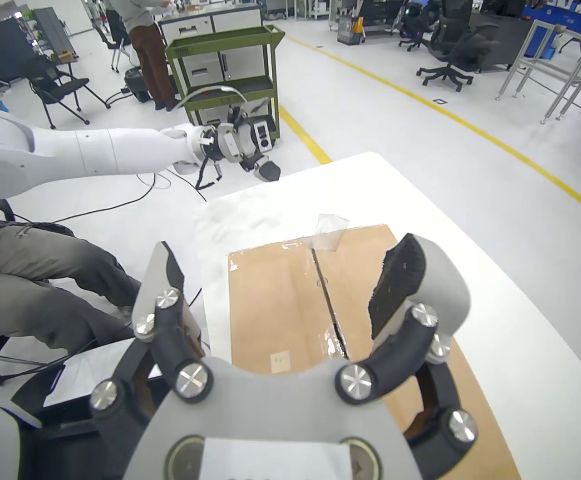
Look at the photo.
### distance from camera to the green cart located at column 228, row 77? Round it. Write numbers in words.
one hundred fifty-two centimetres

### What is the distance between the camera and the point at column 494, row 391? Round it. Write numbers in words.
thirty centimetres

### Is the point at column 430, row 105 in front of the point at column 273, row 304, as seen from the camera?
no

### distance camera the point at column 309, row 59
Round it. Write numbers in words.
three hundred sixteen centimetres

